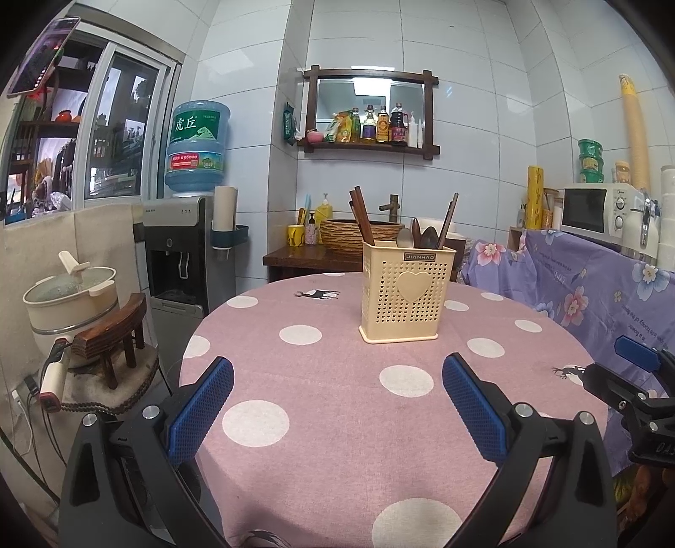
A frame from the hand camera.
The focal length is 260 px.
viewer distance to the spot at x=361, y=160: 1307 mm
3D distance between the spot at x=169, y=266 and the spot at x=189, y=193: 304 mm
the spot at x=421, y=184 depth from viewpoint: 1303 mm
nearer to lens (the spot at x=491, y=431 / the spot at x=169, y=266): The spot at x=491, y=431
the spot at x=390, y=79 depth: 1127 mm
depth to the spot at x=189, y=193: 858 mm
